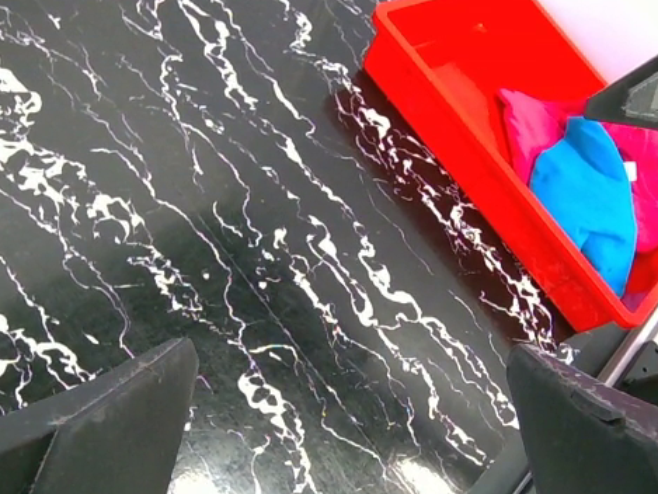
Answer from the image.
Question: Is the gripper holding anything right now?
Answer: No, its fingers are open with nothing between them but the bare surface.

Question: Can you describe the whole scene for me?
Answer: A black surface with white marble-like veins fills most of the view. At the upper right is a red bin with bright pink and blue cloth inside, and dark gripper fingers show at the lower corners.

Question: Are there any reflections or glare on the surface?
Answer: Yes, bright glare near the bottom edge.

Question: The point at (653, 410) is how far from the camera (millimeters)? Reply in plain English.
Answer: Approximately 92 millimetres.

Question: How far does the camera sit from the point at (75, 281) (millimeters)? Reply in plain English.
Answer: It's 425 millimetres away.

